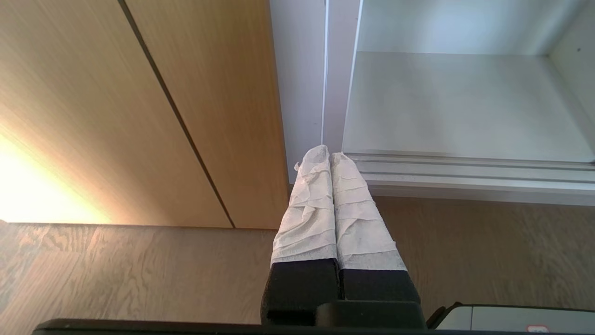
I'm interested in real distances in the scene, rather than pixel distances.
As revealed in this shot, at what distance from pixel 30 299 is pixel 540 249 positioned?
129.1cm

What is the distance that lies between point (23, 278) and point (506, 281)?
1.212 metres

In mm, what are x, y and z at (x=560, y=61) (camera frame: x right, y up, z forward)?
(918, 387, 1041)

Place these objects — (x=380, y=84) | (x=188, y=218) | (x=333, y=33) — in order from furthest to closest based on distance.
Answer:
(x=380, y=84) > (x=188, y=218) > (x=333, y=33)

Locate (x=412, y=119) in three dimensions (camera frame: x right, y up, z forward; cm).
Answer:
(35.9, 16.3, 93.7)

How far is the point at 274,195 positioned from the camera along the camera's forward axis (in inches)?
25.74

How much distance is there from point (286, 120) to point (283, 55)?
15.4cm

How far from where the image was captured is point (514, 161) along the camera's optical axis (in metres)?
0.843

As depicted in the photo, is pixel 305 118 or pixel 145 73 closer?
pixel 145 73

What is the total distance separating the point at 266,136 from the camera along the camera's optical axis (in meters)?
0.491

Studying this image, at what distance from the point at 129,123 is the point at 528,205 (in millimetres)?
1002

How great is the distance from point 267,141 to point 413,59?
0.844m

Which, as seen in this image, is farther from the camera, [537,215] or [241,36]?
[537,215]

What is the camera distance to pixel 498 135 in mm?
895

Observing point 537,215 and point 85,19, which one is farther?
point 537,215

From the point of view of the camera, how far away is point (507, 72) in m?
1.053

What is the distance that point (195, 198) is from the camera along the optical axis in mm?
677

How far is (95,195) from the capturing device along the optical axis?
68.6 cm

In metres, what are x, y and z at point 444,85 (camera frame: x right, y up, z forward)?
(0.498, 0.293, 1.017)

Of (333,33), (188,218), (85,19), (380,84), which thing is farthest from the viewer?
(380,84)

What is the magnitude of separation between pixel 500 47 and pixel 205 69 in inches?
45.35

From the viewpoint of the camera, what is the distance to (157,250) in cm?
79.9

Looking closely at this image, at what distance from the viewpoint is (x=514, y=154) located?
855mm
